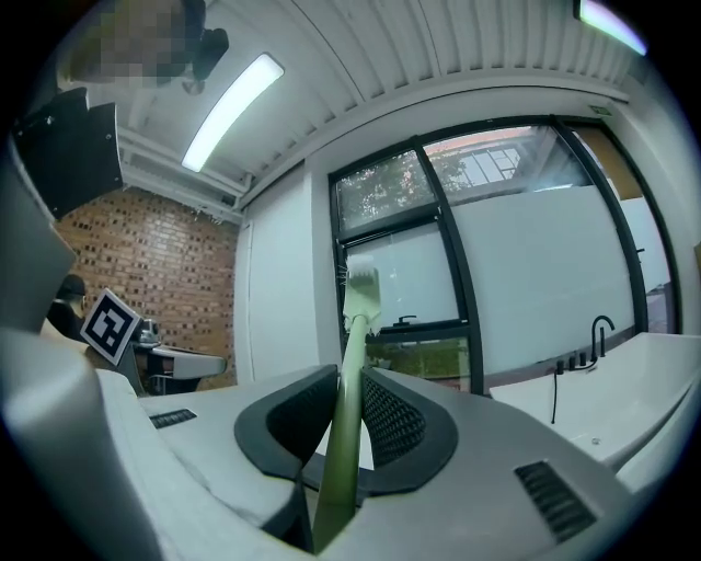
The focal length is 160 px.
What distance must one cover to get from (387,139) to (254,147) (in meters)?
1.618

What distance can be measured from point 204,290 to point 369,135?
2.661 metres

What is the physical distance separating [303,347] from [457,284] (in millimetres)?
1280

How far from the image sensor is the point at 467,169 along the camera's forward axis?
1.218 metres

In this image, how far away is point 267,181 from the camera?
190.0 cm

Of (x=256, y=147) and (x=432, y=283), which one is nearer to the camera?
(x=432, y=283)

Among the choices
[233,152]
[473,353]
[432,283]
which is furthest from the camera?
[233,152]

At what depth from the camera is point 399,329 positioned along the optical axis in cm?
122.3

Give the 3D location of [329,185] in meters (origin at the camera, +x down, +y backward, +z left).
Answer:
(-1.143, -1.840, 0.231)

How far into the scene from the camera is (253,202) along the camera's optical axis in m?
2.182

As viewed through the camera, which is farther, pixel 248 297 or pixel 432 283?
pixel 248 297

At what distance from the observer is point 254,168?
1884mm

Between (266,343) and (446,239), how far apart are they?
1.886 m

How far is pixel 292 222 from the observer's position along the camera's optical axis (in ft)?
5.167

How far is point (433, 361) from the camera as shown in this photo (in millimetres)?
1126

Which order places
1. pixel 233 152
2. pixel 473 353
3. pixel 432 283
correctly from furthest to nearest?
pixel 233 152, pixel 432 283, pixel 473 353

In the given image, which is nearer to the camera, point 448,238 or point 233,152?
point 448,238

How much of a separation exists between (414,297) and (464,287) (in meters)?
0.390

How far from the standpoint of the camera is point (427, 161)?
132.7 cm

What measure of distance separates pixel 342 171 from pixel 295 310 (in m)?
1.707

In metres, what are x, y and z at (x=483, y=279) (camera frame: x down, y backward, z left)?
(-0.003, -1.052, -1.021)

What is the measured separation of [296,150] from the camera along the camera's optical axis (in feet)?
5.353

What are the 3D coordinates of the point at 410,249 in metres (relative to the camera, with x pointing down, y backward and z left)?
(-0.267, -1.364, -0.531)
